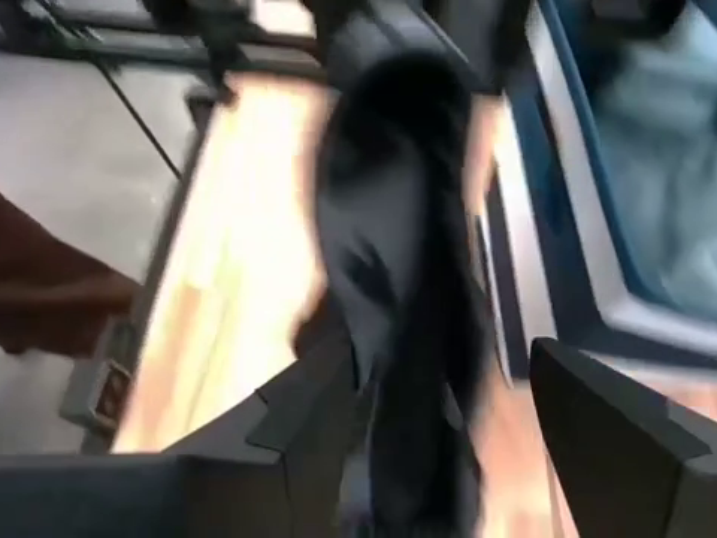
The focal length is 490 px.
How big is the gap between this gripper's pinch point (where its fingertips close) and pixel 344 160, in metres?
0.055

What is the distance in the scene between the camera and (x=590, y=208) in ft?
0.809

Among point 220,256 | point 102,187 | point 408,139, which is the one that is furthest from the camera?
point 102,187

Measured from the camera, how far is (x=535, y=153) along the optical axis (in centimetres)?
31.4

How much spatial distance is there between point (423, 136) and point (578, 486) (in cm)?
8.5

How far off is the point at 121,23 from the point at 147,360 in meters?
0.460

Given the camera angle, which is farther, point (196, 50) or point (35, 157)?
point (35, 157)

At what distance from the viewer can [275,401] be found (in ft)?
0.238

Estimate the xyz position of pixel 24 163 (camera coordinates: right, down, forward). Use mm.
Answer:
(-945, -300, 1454)

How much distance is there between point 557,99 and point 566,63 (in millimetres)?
20

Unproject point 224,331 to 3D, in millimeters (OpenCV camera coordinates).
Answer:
(-123, 58, 461)

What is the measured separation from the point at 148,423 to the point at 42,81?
162.6 cm

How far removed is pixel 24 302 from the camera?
0.858 meters

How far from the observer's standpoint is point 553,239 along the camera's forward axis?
0.300 m

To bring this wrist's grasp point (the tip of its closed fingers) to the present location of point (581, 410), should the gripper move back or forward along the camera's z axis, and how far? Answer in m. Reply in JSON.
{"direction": "back", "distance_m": 0.029}

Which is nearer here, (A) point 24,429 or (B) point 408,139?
(B) point 408,139

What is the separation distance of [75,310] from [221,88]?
0.553 metres

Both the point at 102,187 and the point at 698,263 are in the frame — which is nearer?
the point at 698,263

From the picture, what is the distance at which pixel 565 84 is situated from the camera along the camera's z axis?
26.8cm

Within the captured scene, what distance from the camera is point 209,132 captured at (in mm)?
586

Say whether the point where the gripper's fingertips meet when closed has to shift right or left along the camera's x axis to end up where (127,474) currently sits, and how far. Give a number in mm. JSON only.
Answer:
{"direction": "left", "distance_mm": 37}

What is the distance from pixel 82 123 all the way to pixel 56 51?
102.8 cm

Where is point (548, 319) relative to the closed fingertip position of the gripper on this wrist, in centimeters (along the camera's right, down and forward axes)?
(11.0, 1.5, 21.0)

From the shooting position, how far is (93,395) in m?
0.376

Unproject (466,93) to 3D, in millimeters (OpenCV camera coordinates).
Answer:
(25, -39, 107)

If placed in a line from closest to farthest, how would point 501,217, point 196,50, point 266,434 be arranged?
point 266,434
point 501,217
point 196,50

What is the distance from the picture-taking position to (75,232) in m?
1.342
